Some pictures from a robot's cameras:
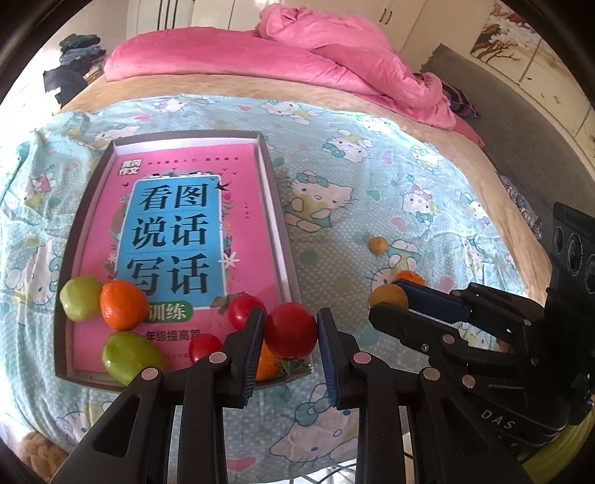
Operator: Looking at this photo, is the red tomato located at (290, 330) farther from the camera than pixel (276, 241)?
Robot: no
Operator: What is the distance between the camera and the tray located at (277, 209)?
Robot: 23.2 cm
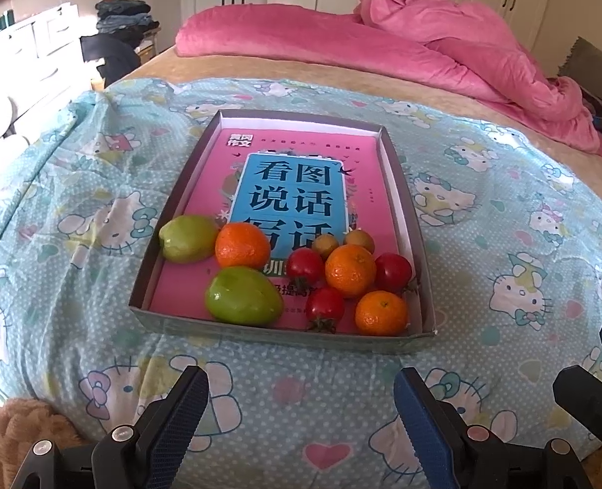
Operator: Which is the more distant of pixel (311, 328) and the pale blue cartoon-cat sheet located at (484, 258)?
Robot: the pale blue cartoon-cat sheet located at (484, 258)
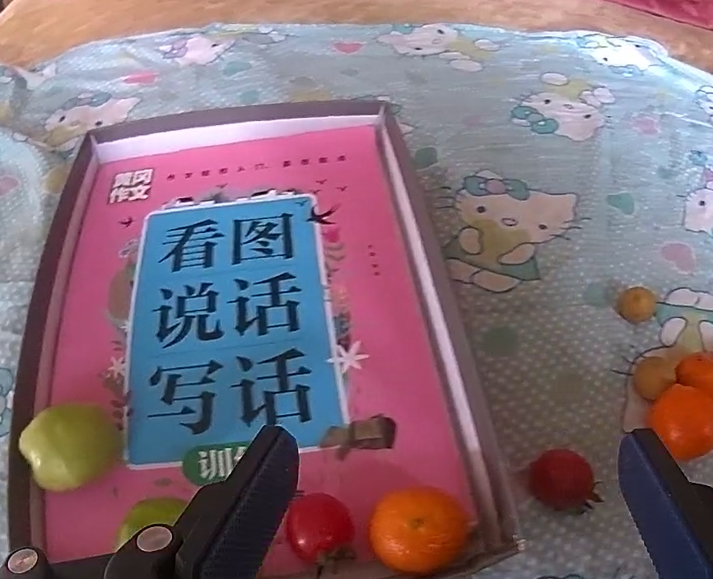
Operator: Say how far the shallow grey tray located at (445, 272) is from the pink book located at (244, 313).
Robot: 11.0 cm
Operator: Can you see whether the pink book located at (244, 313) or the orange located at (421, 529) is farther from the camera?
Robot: the pink book
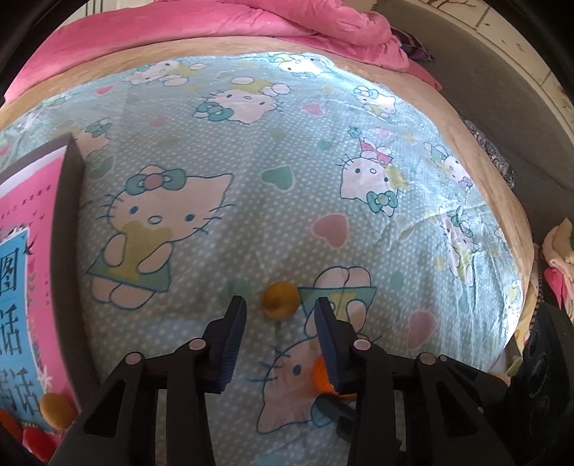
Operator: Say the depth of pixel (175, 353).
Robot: 6.8 cm
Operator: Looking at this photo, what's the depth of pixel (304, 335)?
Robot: 13.7 cm
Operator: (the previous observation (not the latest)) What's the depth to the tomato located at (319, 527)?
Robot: 18.7 cm
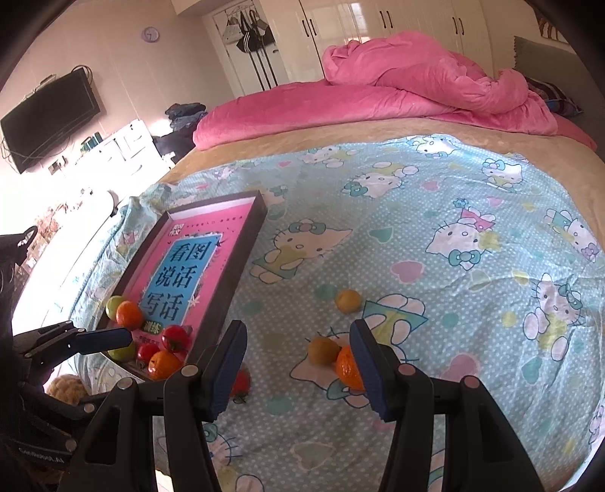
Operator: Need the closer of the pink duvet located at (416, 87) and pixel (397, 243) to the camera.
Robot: pixel (397, 243)
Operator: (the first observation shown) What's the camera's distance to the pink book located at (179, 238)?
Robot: 21.1 cm
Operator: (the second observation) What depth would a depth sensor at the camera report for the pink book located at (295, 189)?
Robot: 32.2 cm
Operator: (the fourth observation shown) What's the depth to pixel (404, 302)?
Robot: 16.3 cm
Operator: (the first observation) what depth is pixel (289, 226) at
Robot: 26.1 cm
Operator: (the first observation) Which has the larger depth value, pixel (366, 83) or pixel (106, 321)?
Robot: pixel (366, 83)
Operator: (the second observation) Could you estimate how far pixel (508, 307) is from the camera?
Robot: 26.1 cm
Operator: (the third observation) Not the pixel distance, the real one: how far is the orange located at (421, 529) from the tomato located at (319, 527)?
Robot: 4.1 cm
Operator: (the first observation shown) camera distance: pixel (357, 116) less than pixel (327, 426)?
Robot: no
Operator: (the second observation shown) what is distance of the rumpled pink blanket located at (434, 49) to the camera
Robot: 75.5 cm
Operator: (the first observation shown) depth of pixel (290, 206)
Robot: 27.9 cm
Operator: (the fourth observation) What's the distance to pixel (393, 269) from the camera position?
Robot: 17.4 cm
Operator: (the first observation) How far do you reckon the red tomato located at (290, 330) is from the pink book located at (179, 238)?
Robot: 16.2 cm
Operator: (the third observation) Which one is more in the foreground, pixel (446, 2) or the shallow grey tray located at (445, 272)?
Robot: the shallow grey tray located at (445, 272)
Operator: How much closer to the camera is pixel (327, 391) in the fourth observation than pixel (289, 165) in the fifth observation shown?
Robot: 34.2 cm
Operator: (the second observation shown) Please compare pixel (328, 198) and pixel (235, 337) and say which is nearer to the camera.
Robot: pixel (235, 337)
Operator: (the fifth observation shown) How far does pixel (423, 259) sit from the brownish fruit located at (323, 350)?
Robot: 14.7 cm
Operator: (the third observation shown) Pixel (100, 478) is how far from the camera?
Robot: 21.3 cm
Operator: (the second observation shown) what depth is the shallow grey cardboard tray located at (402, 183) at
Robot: 31.1 cm
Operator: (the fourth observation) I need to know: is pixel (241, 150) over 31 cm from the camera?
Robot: no
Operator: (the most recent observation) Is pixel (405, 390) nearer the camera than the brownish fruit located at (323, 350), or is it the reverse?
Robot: pixel (405, 390)
